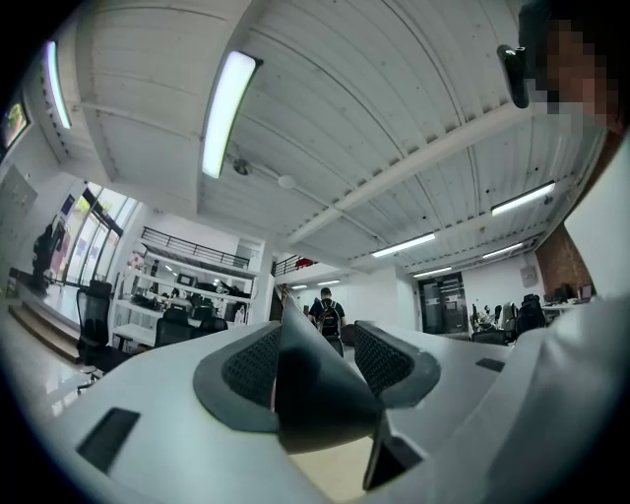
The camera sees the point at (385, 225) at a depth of 260 cm.
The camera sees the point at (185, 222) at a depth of 576 cm.
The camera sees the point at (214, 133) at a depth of 85 cm.
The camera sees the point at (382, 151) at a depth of 132 cm.
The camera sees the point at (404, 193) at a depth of 182 cm.
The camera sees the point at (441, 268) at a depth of 351 cm.
